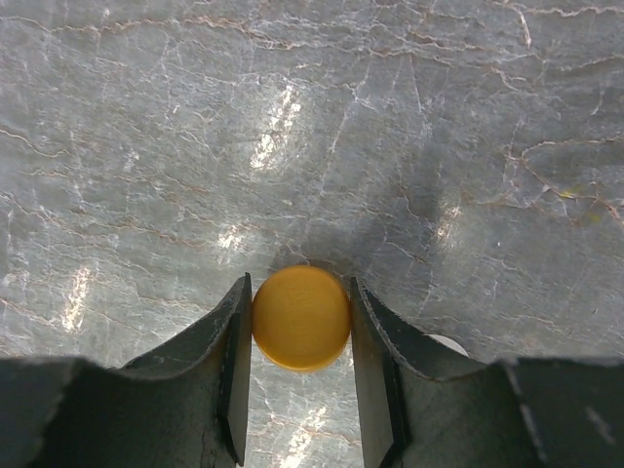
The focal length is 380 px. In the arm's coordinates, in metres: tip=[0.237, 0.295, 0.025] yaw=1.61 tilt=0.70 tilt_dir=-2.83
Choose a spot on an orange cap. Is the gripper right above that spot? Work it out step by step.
Orange cap: at (301, 318)
Spot straight below the gripper: (305, 287)
Error right in the image ≈ 0.002 m
Error up in the image ≈ -0.007 m
Image right, in the arm's axes = (cos(yaw), sin(yaw)) = (cos(1.61), sin(1.61)) = (-0.039, 0.999)
Image up, in the arm's axes = (-sin(yaw), cos(yaw)) = (-0.999, -0.039)
Move = error right × image right + error up × image up = 0.002 × (-0.039, 0.999) + (-0.007) × (-0.999, -0.039) = (0.007, 0.002) m
Goal = tip + move = (0.237, 0.295) + (0.007, 0.002) = (0.244, 0.297) m
Distance to move = √(0.007² + 0.002²) = 0.007 m
Lined up (within 0.02 m)? 0.007 < 0.02, so yes
